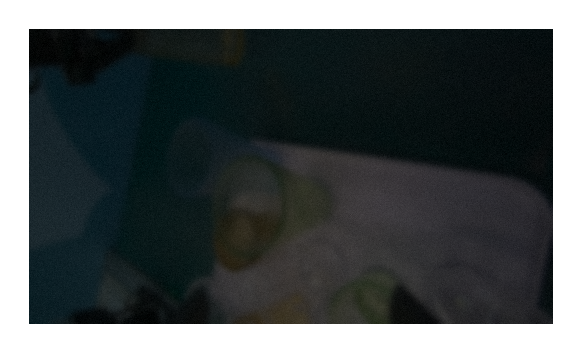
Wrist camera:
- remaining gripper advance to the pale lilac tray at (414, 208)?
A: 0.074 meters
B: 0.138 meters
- B
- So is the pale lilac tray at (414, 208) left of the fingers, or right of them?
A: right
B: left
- A
